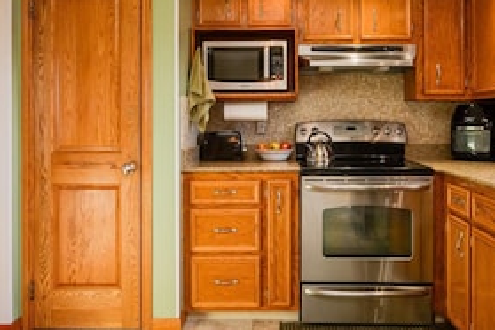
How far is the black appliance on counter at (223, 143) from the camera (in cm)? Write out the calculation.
Edge pixels: (197, 145), (243, 145)
Physical size ≈ 31.5 cm
Size in pixels = 243 − 197 = 46 px
Focal length ≈ 470 px
Depth = focal length × physical size ÷ size in pixels = 470 × 31.5 ÷ 46 = 321.8 cm
